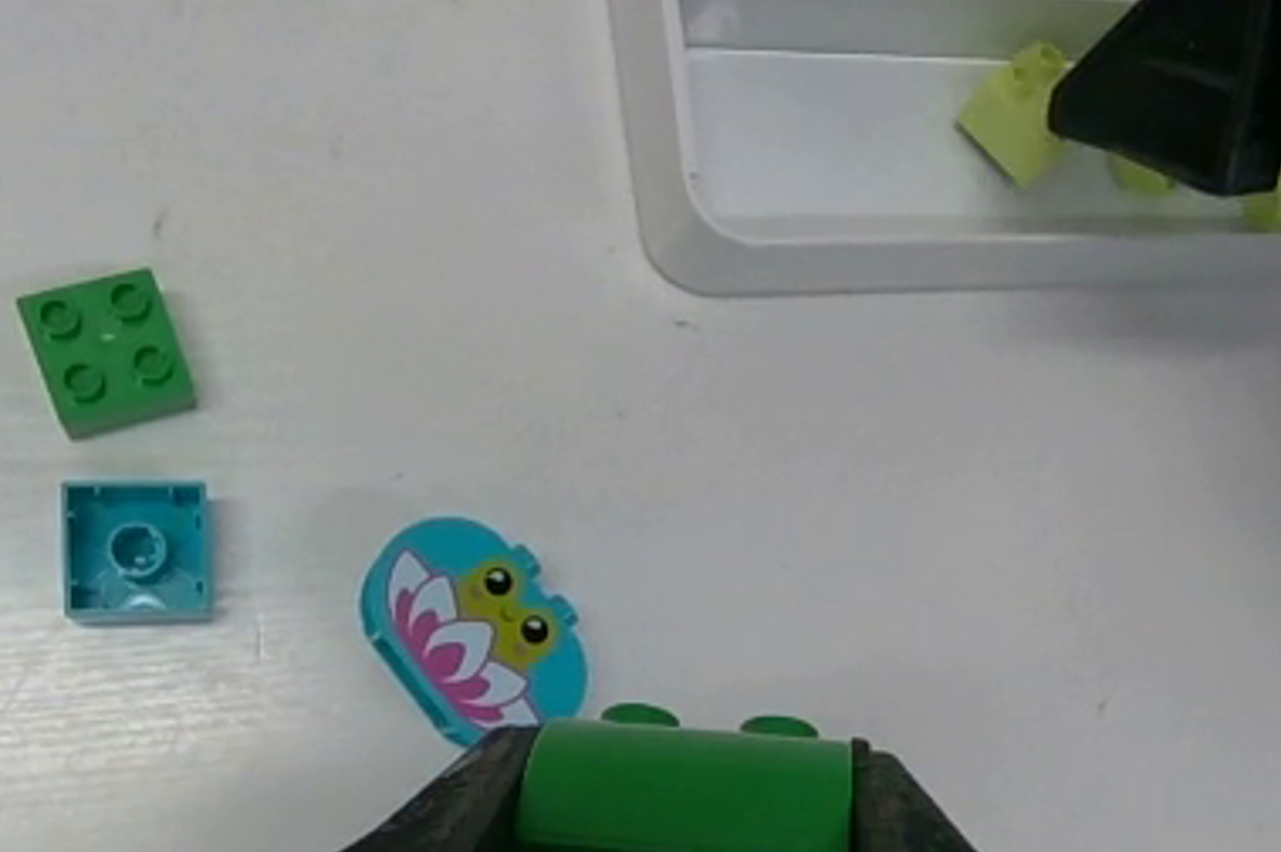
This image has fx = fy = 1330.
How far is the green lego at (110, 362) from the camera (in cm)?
31.2
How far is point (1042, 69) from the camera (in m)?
0.413
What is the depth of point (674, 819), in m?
0.126
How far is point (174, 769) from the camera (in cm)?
32.7
